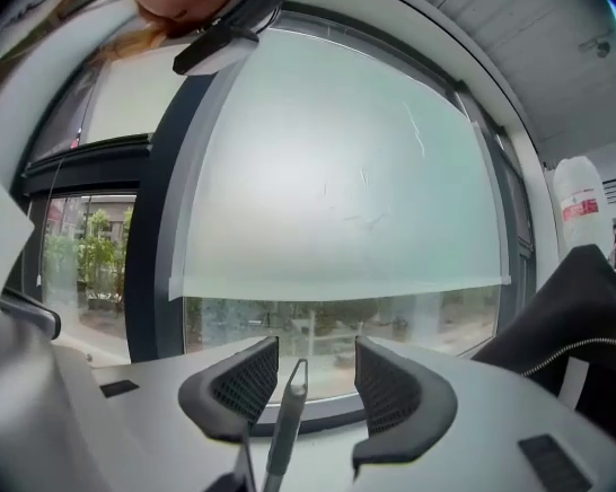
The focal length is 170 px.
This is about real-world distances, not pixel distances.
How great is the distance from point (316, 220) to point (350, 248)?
5.14 inches

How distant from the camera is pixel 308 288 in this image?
1.500ft

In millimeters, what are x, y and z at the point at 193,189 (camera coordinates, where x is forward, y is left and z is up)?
(371, 285, 143)

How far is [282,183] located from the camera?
0.456m

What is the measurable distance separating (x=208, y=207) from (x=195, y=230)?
6.8 cm

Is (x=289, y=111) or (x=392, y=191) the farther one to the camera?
(x=392, y=191)

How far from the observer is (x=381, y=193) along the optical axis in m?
0.541

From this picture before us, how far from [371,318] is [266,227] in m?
0.490

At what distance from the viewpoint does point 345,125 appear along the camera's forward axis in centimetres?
52.8

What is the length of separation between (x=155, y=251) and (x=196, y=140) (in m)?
0.279

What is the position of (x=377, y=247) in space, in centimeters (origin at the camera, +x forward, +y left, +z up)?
(52.0, -22.1, -0.5)

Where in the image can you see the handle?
[284,420]

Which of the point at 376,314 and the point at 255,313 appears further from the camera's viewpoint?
the point at 376,314

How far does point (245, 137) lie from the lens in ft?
1.431

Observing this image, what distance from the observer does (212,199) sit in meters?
0.404

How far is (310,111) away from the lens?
1.634ft

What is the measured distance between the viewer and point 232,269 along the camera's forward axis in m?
0.409
